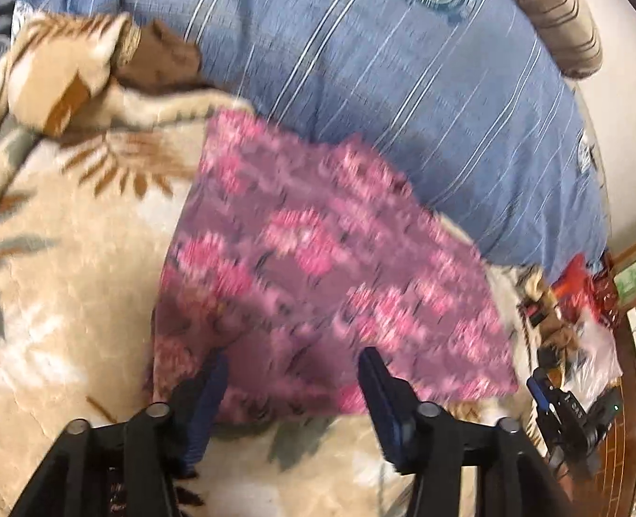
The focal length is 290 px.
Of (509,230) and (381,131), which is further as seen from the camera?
(509,230)

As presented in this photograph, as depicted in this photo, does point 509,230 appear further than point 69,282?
Yes

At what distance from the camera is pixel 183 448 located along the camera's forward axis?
59 mm

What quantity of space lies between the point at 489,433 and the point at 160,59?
1.163 feet

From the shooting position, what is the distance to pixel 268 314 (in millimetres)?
183

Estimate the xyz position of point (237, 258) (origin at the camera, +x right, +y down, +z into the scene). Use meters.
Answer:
(-0.054, 0.000, 0.189)

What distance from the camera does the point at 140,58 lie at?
18.7 centimetres

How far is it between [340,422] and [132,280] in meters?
0.170

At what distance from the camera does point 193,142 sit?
24.6 centimetres

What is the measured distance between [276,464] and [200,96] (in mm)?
338

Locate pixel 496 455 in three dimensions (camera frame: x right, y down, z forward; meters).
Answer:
(0.051, 0.053, 0.056)

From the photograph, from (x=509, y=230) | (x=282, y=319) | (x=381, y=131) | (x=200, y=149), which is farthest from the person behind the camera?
(x=509, y=230)

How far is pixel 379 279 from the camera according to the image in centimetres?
26.5

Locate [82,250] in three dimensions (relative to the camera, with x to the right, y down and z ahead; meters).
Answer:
(-0.146, -0.008, 0.139)

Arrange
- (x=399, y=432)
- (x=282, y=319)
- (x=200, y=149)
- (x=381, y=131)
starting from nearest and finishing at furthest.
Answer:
(x=399, y=432) < (x=282, y=319) < (x=200, y=149) < (x=381, y=131)

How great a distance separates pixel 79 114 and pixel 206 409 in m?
0.251

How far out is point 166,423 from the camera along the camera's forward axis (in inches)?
2.49

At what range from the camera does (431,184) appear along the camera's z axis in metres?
0.446

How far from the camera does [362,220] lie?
0.289 metres

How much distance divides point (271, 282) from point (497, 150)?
461 mm

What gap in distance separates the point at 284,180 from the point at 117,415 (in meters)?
0.223

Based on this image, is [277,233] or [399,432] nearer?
[399,432]

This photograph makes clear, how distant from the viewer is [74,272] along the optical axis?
13.0 cm
